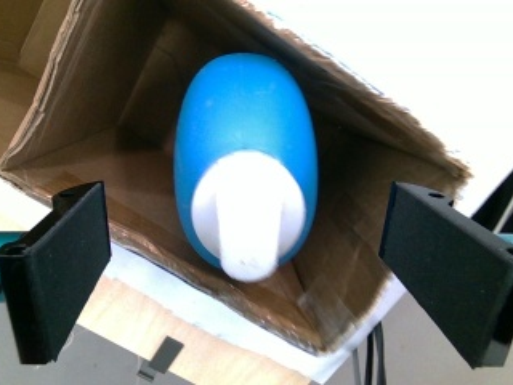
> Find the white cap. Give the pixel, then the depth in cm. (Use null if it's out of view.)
(244, 161), 9.7 cm
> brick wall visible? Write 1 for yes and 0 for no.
0
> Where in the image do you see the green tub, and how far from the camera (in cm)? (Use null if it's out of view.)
null
